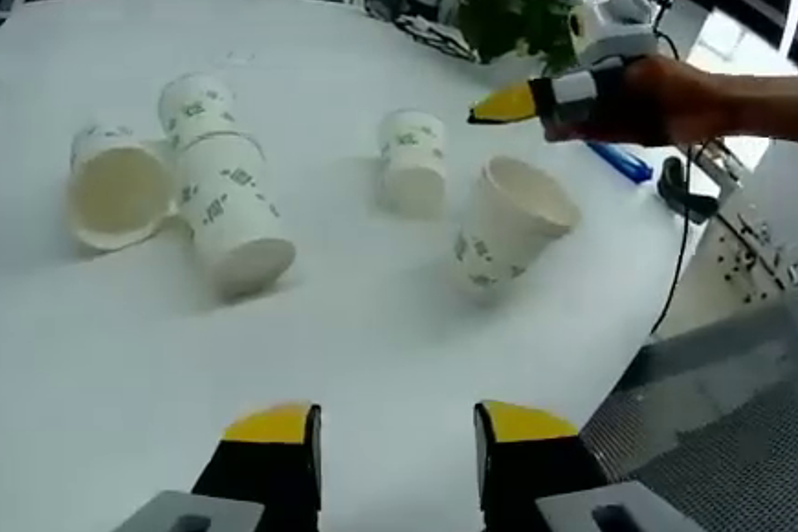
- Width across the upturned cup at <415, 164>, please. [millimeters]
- roughly 56 millimeters
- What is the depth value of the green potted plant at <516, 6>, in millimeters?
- roughly 672 millimeters
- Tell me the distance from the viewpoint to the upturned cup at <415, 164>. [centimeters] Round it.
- roughly 32 centimeters
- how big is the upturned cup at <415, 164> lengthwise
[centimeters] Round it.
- roughly 10 centimeters
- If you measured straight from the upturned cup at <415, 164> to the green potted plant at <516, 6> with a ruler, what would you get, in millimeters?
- roughly 572 millimeters
